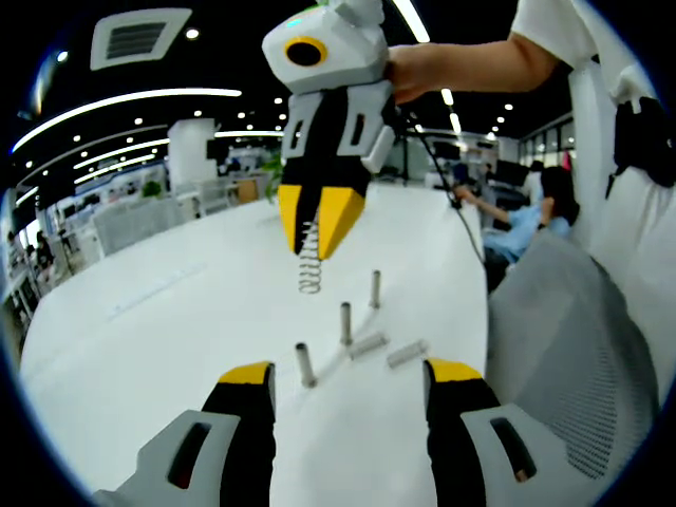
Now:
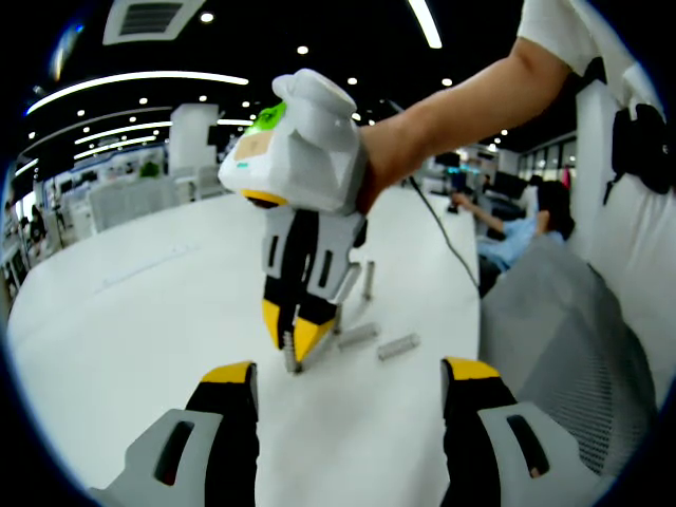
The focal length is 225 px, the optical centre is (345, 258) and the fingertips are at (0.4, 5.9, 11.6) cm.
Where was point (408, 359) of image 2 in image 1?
[417, 366]
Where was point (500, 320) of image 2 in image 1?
[506, 317]
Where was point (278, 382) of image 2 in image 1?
[294, 395]
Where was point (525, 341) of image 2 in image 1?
[531, 339]
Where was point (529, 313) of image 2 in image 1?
[535, 310]
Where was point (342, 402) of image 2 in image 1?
[356, 412]
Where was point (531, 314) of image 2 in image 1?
[537, 311]
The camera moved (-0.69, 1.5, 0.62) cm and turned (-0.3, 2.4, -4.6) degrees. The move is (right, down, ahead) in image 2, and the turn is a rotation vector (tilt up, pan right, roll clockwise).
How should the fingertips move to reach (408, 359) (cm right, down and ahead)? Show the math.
In image 1: (417, 366)
Lens distortion: too large to triangulate
Estimated depth ≈ 22.4 cm
Right of the camera ≈ 7.0 cm
Down from the camera ≈ 11.2 cm
Offset = (right, down, depth) − fingertips = (7.0, 11.2, 22.4) − (0.4, 5.9, 11.6) = (6.6, 5.3, 10.8) cm
Is that point where the fingertips would close? no
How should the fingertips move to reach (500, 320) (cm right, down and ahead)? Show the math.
In image 1: (506, 317)
Lens distortion: too large to triangulate
Estimated depth ≈ 26.2 cm
Right of the camera ≈ 22.7 cm
Down from the camera ≈ 9.1 cm
Offset = (right, down, depth) − fingertips = (22.7, 9.1, 26.2) − (0.4, 5.9, 11.6) = (22.3, 3.2, 14.6) cm
Is that point where the fingertips would close? no
